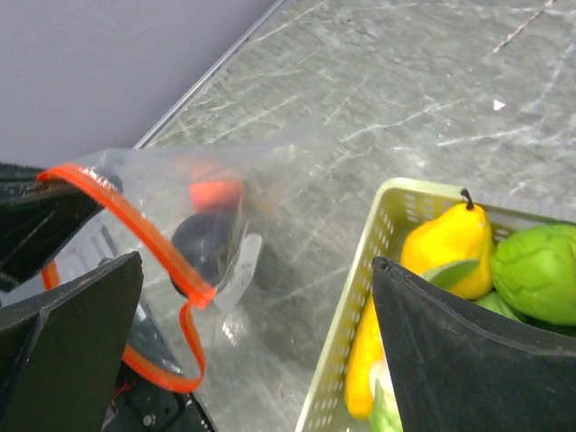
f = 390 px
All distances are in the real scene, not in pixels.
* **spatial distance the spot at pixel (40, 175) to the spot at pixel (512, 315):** 13 inches
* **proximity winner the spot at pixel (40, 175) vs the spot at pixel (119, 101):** the spot at pixel (40, 175)
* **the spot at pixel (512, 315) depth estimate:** 12 inches
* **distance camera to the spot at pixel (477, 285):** 12 inches
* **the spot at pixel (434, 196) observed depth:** 12 inches
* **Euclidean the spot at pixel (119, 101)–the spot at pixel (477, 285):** 20 inches
